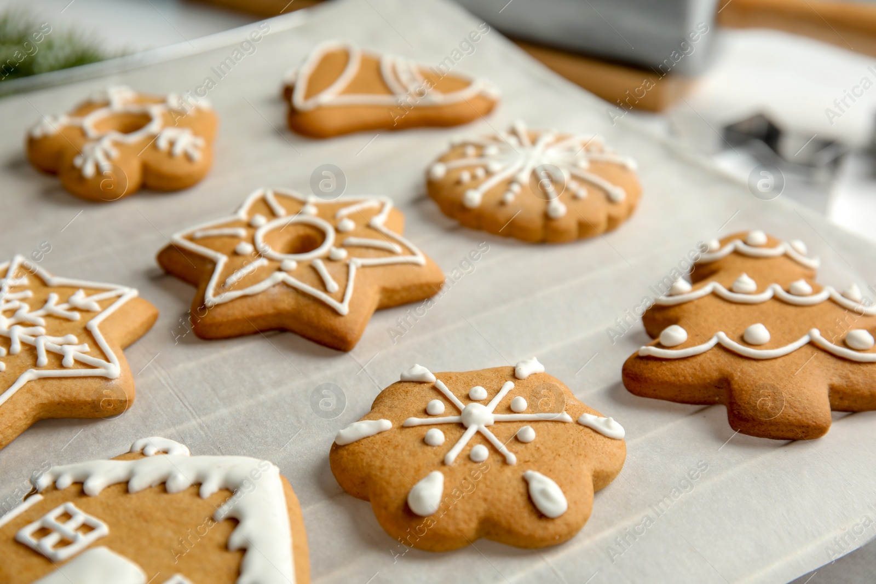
The direct distance between the decorated gingerbread cookie near (479, 457) and the point at (681, 242) works out to 0.119 meters.
The distance from the camera to the point at (359, 133) is 0.438 meters.
The difference in camera distance, the point at (681, 242) minus the decorated gingerbread cookie near (479, 457), is 0.081 meters.
The z-distance from the camera to the star-shaped cookie near (300, 268) is 0.358 meters.
The point at (737, 14) has a depth from the camera of 0.503 meters.
The depth of the point at (807, 371) is 0.327 meters.
